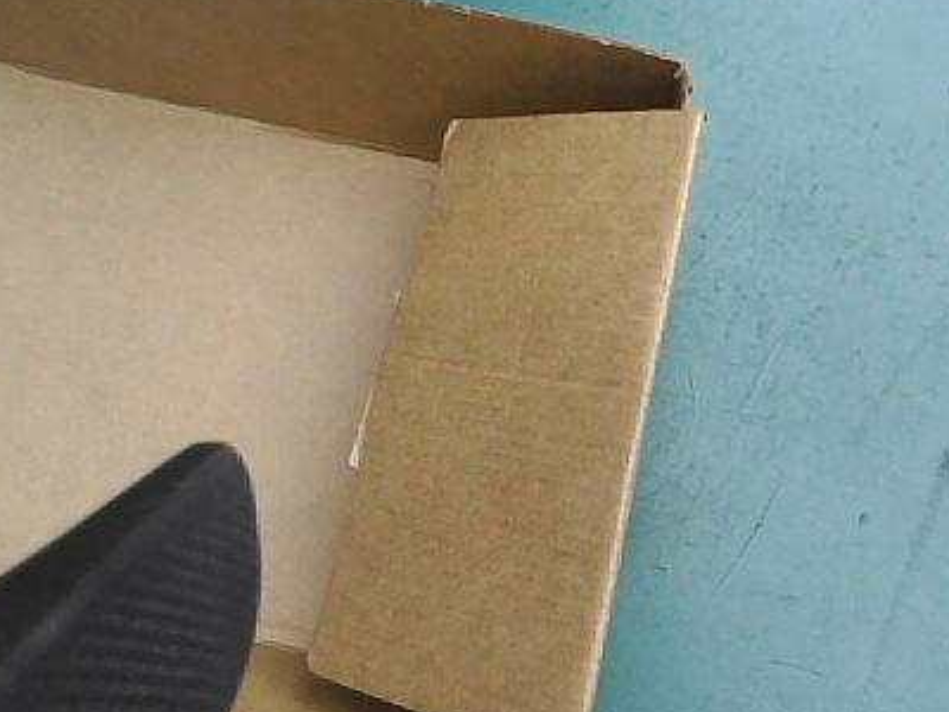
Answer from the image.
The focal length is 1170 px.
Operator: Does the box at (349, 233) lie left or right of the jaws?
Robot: left
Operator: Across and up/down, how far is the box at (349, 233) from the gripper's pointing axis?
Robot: left by 0.099 m, down by 0.084 m
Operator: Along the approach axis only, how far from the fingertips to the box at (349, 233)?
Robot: roughly 0.295 m
